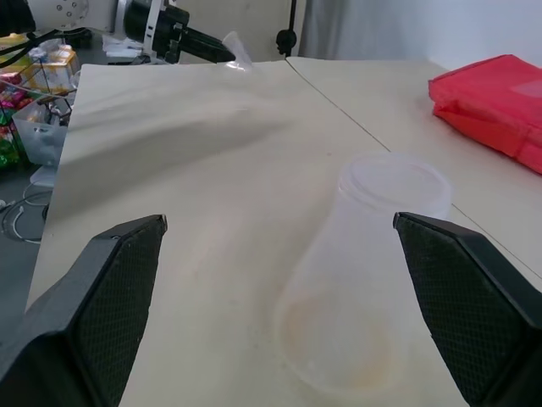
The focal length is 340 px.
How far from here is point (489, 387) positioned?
6.2cm

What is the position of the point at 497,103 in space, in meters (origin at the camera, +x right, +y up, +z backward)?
(0.335, 0.138, -0.472)

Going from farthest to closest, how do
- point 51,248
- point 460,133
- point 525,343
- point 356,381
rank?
point 460,133 > point 51,248 > point 356,381 > point 525,343

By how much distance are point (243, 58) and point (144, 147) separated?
0.180 m

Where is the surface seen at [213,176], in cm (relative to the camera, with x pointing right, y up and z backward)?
(-5.5, 2.6, -37.0)

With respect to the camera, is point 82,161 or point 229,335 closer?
point 229,335

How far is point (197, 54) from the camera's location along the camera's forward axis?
425 mm

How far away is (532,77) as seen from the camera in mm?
527

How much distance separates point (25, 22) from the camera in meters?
0.333

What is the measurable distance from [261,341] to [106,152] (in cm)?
29.5

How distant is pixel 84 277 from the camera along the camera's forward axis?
6.3cm

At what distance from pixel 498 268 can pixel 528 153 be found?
477mm

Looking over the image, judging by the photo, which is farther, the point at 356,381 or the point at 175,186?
the point at 175,186

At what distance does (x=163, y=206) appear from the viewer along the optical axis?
328 mm

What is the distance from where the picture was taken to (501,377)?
6.0 cm

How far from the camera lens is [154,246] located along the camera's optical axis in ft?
0.300

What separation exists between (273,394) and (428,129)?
0.465 m

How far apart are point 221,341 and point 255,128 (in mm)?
316

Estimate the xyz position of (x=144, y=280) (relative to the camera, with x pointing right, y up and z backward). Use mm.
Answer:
(-29, -19, -81)

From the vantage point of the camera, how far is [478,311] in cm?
6.5

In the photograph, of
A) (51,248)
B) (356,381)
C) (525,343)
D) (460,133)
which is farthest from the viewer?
(460,133)

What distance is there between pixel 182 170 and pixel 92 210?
0.337ft
